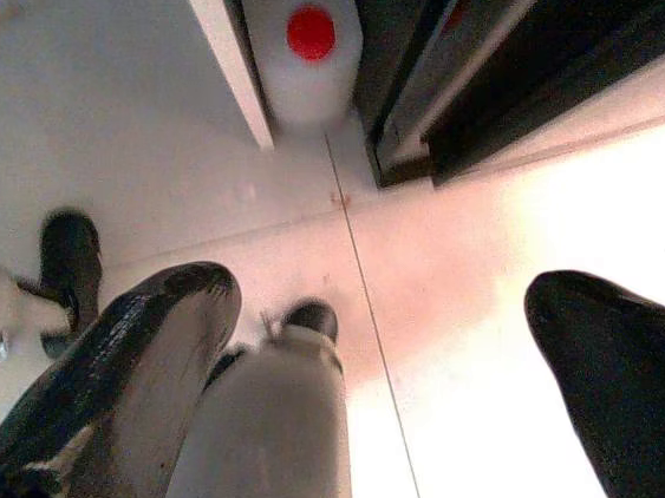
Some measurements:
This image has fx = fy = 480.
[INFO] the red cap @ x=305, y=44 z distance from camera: 40 cm
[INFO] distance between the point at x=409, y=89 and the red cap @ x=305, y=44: 10 cm
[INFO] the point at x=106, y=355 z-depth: 6 cm
